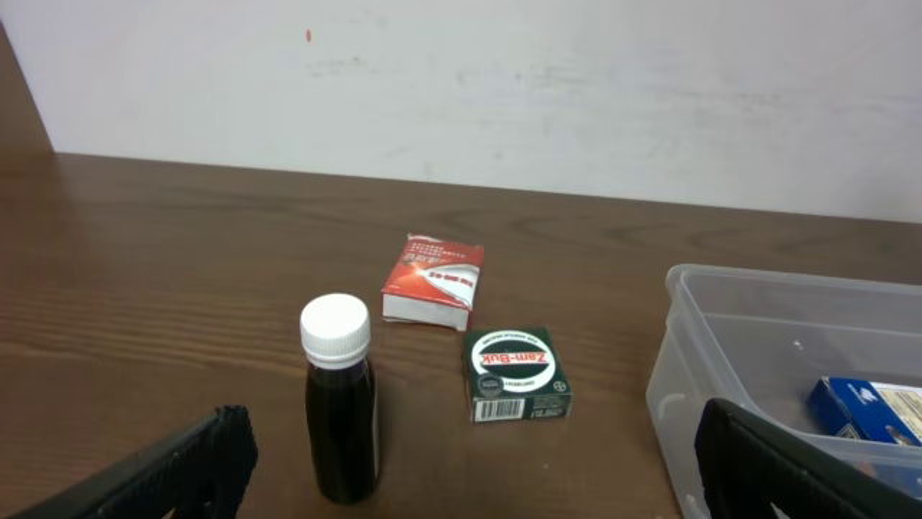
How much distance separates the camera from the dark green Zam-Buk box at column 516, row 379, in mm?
About 295mm
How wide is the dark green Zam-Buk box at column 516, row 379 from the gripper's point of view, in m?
About 0.063m
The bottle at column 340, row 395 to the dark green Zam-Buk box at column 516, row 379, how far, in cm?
About 12.5cm
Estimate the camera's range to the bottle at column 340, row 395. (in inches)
About 8.2in
